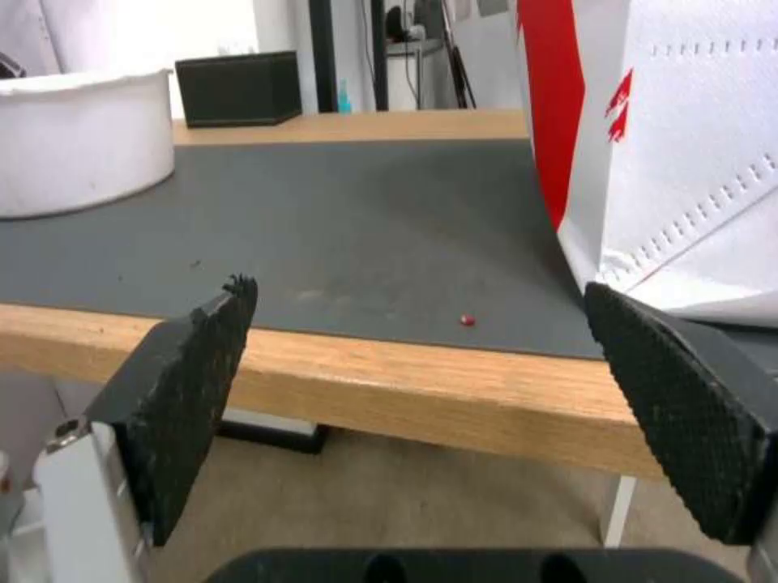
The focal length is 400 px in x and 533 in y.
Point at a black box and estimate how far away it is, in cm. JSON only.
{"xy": [244, 90], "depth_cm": 74.8}
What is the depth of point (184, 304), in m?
0.28
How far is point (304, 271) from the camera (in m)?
0.30
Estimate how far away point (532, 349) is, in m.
0.22
